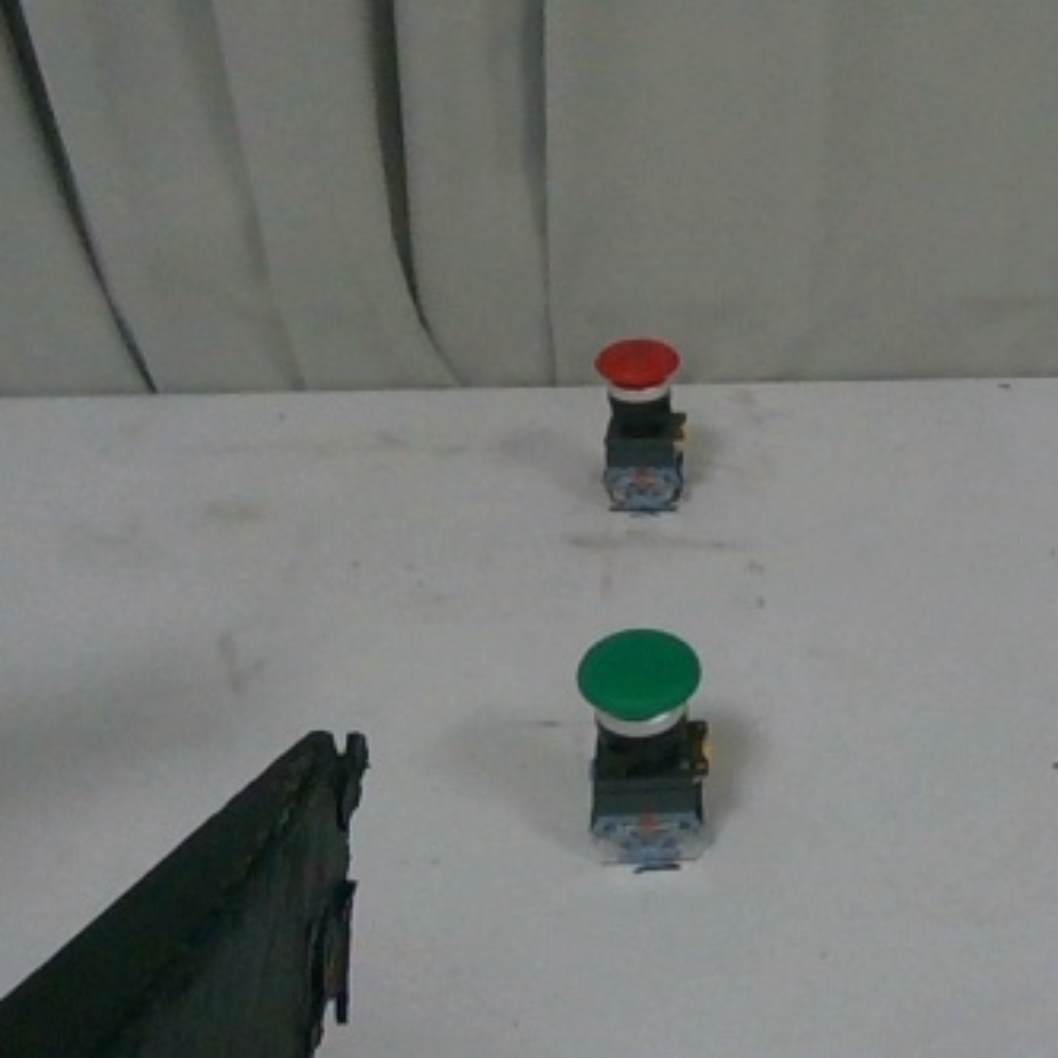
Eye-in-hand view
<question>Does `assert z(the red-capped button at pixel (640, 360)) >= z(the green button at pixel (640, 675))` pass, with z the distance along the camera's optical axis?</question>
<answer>yes</answer>
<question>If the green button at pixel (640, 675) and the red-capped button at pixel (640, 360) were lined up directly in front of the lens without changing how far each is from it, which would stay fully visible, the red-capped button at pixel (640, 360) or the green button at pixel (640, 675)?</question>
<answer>the green button</answer>
